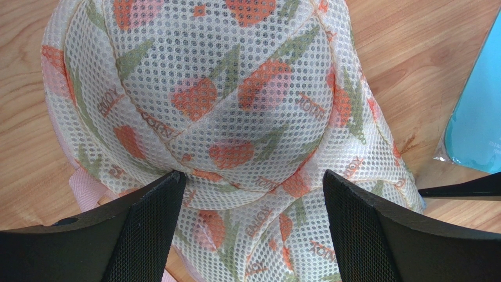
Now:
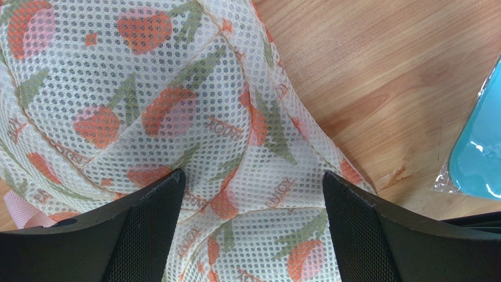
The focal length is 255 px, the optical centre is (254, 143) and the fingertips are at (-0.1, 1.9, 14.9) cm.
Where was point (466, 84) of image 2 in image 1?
[460, 67]
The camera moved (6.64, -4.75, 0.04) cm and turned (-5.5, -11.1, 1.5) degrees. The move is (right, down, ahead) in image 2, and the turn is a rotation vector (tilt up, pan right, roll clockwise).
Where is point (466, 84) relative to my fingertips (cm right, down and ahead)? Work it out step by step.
In image 1: (460, 67)
Lens distortion: small
Without the rotation = (460, 67) rotated by (5.5, 11.1, -1.5) degrees = (567, 12)
Disparity in x = 567 − 466 = 101 px
Pixels from centre = 567 − 254 = 313 px
Depth = (focal length × move right − pixels from centre × move ahead) ÷ disparity = (255 × 6.64 − 313 × 0.04) ÷ 101 = (1693.2 − 12.52) ÷ 101 = 1680.68 ÷ 101 = 16.6 cm
Right of the camera ≈ 14.1 cm
Down from the camera ≈ -3.9 cm
From the fingertips = (right, down, depth) − fingertips = (14.1, -3.9, 16.6) − (-0.1, 1.9, 14.9) = (14.2, -5.8, 1.7) cm
Would closing now pinch that exact spot? no
